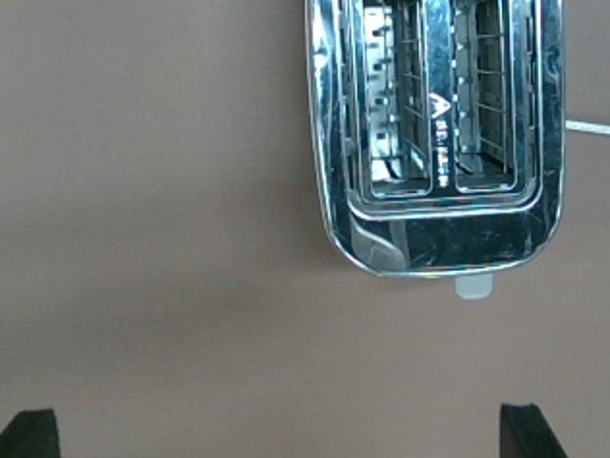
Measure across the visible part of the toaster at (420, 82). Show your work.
Actual size ≈ 15.5 cm
Edges: (310, 85), (563, 79)
Apparent size = sqrt((563 - 310)^2 + (85 - 79)^2) = 253 px
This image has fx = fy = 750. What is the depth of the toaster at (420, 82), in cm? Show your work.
Depth = focal length * actual size / apparent size = 750 * 15.5 / 253 = 45.9 cm
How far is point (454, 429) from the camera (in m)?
0.675
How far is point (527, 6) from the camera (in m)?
0.453
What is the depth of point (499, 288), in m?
0.658
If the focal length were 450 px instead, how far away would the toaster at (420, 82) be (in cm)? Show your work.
Depth = focal length * actual size / apparent size = 450 * 15.5 / 253 = 27.6 cm
